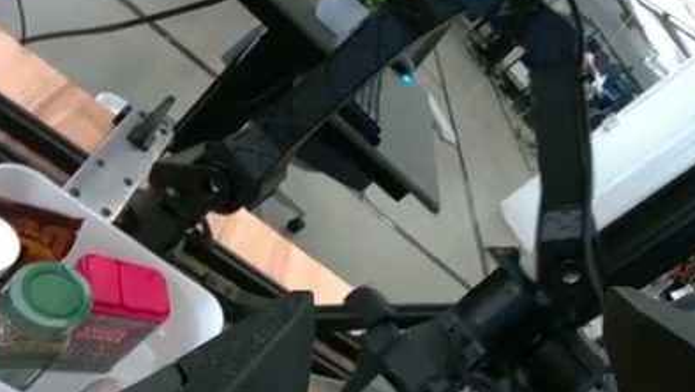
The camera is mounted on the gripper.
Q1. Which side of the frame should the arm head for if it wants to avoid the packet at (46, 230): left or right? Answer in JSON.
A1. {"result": "right"}

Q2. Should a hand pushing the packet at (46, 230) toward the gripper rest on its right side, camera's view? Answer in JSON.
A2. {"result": "no"}

